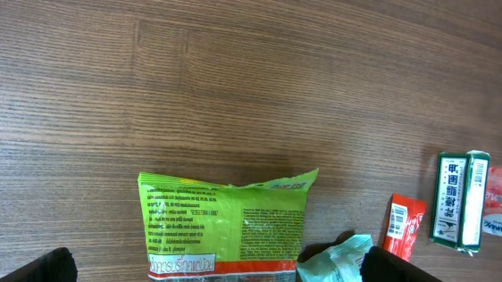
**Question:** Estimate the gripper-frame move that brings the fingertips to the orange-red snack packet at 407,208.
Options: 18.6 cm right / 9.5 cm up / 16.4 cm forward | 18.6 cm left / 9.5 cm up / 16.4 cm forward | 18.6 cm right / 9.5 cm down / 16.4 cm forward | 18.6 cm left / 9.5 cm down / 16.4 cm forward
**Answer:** 18.6 cm right / 9.5 cm down / 16.4 cm forward

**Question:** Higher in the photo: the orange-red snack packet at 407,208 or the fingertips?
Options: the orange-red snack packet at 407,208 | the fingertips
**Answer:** the orange-red snack packet at 407,208

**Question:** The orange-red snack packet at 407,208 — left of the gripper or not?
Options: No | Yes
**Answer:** No

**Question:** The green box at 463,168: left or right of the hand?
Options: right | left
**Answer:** right

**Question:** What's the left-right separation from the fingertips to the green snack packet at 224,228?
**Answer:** 0.4 cm right

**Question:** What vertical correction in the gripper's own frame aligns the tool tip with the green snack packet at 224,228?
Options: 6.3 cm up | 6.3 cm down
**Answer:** 6.3 cm down

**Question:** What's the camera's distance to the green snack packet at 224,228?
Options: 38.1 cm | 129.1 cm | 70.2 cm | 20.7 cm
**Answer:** 20.7 cm

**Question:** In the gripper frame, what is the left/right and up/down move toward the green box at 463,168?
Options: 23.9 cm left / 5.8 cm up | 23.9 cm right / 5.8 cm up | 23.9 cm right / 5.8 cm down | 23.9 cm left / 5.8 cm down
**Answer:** 23.9 cm right / 5.8 cm down

